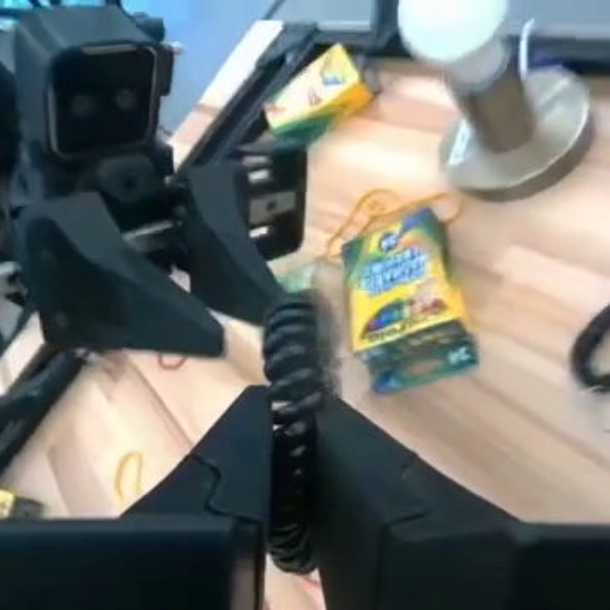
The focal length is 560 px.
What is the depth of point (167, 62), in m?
0.219
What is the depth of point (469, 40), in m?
0.309
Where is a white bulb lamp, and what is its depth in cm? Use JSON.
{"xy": [514, 145], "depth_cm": 37.0}
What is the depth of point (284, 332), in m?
0.105
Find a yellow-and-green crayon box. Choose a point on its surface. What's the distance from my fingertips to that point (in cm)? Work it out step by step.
Where the fingertips would meet: pixel (294, 408), depth ≈ 10.9 cm
Yellow-and-green crayon box: pixel (411, 337), depth ≈ 35.2 cm
Ahead = object depth - fingertip depth = 35.2 - 10.9 = 24.3 cm
Right of the fingertips ≈ 9.8 cm
Down from the fingertips ≈ -0.3 cm
Straight-line distance = √(ahead² + right² + down²) = √(24.3² + 9.8² + (-0.3)²) = 26.2 cm
